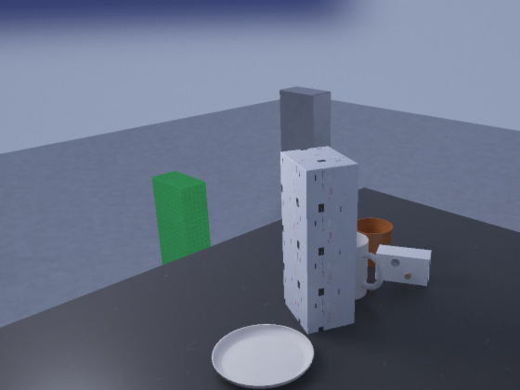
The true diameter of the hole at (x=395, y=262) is 15 millimetres.
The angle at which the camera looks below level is 20 degrees.
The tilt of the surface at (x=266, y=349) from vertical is 90 degrees.
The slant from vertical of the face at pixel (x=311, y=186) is 0 degrees.
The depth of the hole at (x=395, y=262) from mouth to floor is 16 millimetres.
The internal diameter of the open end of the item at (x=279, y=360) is 134 millimetres.
